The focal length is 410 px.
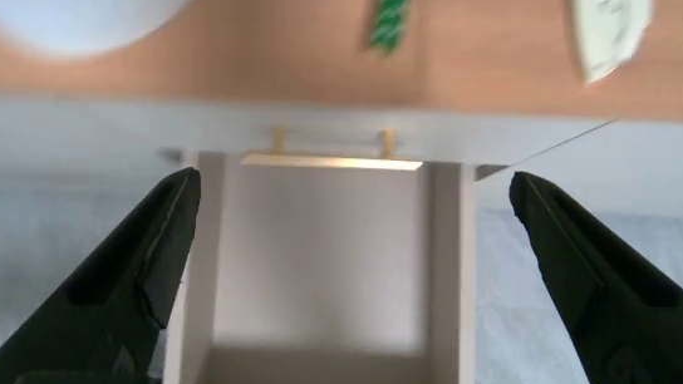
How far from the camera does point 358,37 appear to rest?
0.22 m

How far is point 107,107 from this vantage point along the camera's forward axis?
22.5 centimetres

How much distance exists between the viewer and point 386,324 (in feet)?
1.97

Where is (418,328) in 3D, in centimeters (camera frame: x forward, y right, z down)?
(60.0, 11.2, 19.8)

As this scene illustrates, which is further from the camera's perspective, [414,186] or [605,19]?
[414,186]

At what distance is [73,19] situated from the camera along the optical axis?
191 mm

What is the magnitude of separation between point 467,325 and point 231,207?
356 millimetres

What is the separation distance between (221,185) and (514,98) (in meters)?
0.46

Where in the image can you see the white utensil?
(613,13)

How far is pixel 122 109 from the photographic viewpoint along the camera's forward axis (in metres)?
0.23

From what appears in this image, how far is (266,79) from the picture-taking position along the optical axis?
215 mm

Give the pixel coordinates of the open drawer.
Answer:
(324, 295)

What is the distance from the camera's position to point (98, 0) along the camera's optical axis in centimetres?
18.7

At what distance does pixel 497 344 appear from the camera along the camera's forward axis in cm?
94.6

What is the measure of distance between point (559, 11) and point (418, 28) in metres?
0.07

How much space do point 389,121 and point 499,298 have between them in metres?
0.83

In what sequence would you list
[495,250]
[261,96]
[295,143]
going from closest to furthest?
[261,96], [295,143], [495,250]

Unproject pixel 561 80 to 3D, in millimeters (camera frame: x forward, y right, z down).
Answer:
(215, 114, -58)

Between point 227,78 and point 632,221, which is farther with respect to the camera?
point 632,221
